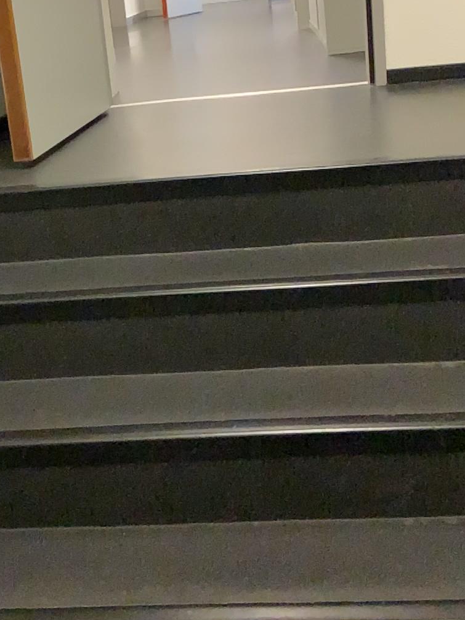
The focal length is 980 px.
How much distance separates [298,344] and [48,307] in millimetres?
497

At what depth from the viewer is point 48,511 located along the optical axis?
1.79 metres

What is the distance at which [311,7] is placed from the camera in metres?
4.66

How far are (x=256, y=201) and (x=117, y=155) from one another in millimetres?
485

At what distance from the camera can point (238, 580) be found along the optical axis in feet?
5.25

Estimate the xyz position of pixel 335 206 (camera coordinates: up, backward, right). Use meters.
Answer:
(0.22, -2.13, 0.22)

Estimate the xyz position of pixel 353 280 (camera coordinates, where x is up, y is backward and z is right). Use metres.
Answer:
(0.06, -1.93, 0.23)

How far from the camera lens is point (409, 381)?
1824 mm

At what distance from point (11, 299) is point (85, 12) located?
130 centimetres

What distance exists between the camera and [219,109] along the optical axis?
2.98m

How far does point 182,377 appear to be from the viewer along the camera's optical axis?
1.91 metres

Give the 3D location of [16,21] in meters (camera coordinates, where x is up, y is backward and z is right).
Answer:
(0.70, -2.31, -0.53)

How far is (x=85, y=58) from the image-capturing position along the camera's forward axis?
2901 mm

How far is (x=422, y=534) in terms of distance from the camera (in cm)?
168

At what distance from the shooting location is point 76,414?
1822 millimetres
